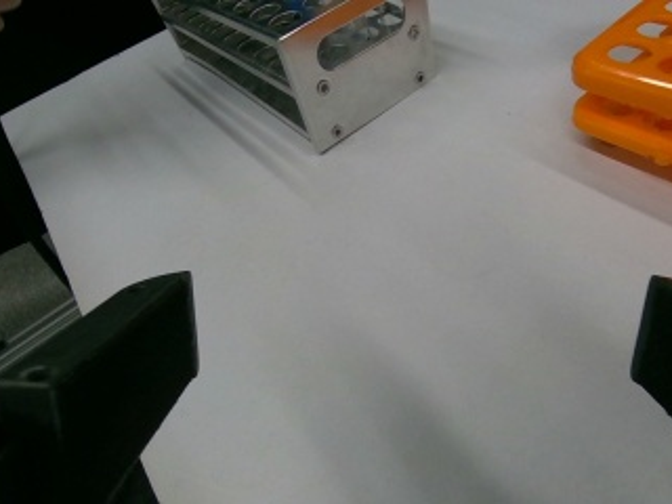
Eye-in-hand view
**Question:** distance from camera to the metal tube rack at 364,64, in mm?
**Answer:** About 272 millimetres.

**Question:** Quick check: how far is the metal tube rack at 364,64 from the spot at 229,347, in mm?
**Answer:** About 179 millimetres.

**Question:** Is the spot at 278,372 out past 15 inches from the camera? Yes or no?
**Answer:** No.

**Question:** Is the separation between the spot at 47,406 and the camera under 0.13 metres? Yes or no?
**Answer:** Yes.

